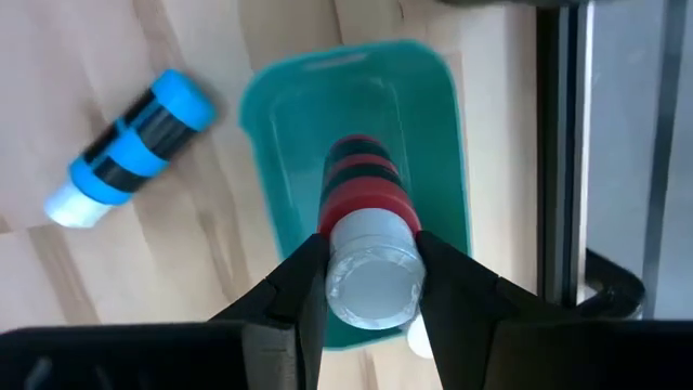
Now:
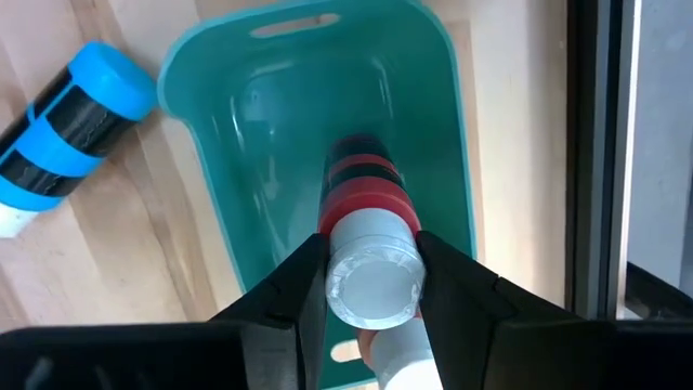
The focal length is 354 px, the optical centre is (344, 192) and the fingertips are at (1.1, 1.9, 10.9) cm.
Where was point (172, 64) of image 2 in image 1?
[252, 90]
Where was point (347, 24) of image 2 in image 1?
[368, 59]
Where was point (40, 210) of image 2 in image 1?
[115, 204]
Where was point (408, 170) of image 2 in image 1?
[412, 170]
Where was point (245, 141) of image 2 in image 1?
[280, 145]
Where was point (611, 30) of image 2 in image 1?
[569, 63]
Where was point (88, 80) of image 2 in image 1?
[168, 99]
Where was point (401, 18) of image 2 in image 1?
[412, 57]
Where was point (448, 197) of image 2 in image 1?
[449, 194]
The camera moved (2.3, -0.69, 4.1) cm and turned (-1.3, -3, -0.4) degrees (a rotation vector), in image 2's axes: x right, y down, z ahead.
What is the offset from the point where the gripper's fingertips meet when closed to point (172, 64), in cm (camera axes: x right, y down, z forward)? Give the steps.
In image 1: (252, 90)
Lens distortion: small
With the camera's turn undone = (252, 90) rotated by (1.3, 3, 0.4) degrees = (272, 82)
Parallax in x = 272 - 172 = 100 px
Pixels from centre = 272 - 344 = -72 px
Depth = (focal length · move right - pixels from centre · move ahead) / parallax = (354 · 2.3 - (-72) · 4.1) / 100 = (814.2 - (-295.2)) / 100 = 1109.4 / 100 = 11.1 cm
Right of the camera = (x - centre x) · depth / focal length = (172 - 344) · 11.1 / 354 = -5.4 cm
Down from the camera = (y - centre y) · depth / focal length = (64 - 192) · 11.1 / 354 = -4.0 cm
Offset = (right, down, depth) - fingertips = (-5.4, -4.0, 11.1) - (1.1, 1.9, 10.9) = (-6.5, -5.9, 0.2) cm
Would closing now pinch that exact spot? no
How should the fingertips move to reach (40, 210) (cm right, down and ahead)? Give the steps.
In image 1: (115, 204)
Lens distortion: small
With the camera's turn undone = (115, 204) rotated by (1.3, 3, 0.4) degrees = (141, 194)
Parallax in x = 141 - 40 = 101 px
Pixels from centre = 141 - 344 = -203 px
Depth = (focal length · move right - pixels from centre · move ahead) / parallax = (354 · 2.3 - (-203) · 4.1) / 101 = (814.2 - (-832.3)) / 101 = 1646.5 / 101 = 16.3 cm
Right of the camera ≈ -14.2 cm
Down from the camera ≈ 0.8 cm
Offset = (right, down, depth) - fingertips = (-14.2, 0.8, 16.3) - (1.1, 1.9, 10.9) = (-15.3, -1.1, 5.4) cm
Would closing now pinch that exact spot? no
